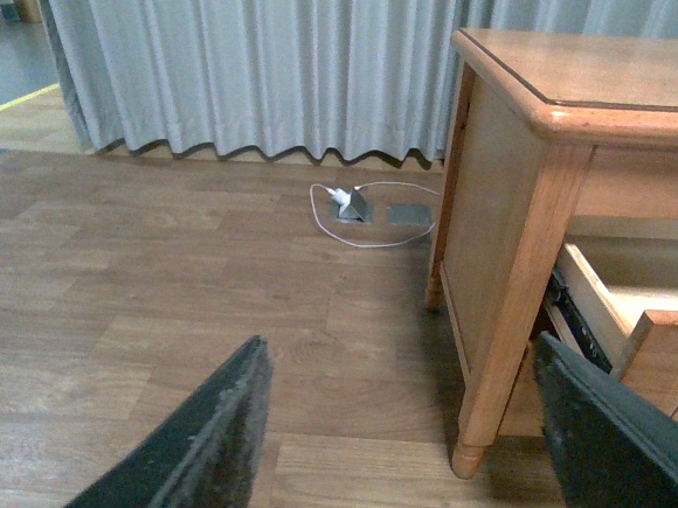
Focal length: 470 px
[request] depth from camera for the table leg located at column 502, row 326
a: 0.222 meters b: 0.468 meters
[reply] b
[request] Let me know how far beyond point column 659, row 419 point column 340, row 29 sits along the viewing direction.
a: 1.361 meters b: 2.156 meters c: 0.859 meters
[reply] a
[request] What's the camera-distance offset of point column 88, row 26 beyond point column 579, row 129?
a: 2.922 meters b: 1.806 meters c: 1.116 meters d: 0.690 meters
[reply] c
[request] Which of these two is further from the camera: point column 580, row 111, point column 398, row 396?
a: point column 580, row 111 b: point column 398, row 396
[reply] b
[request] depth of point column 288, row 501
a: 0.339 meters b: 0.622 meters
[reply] b
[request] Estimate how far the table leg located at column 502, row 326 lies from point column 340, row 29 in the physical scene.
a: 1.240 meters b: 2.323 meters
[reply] a
